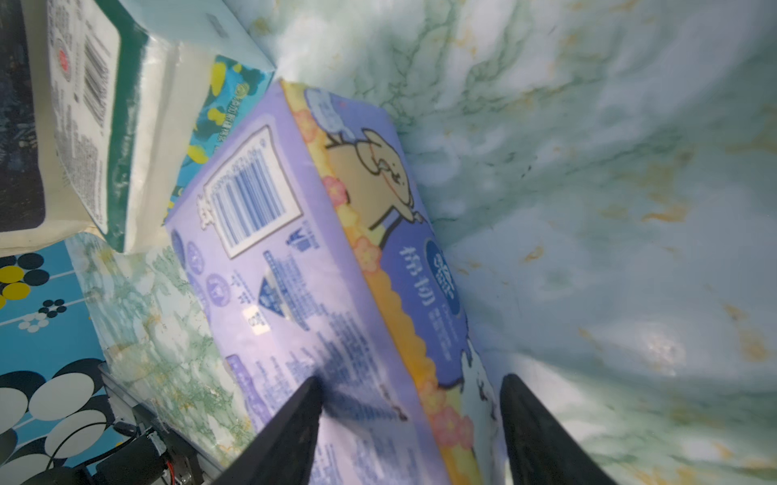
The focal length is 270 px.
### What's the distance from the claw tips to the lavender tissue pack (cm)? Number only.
6

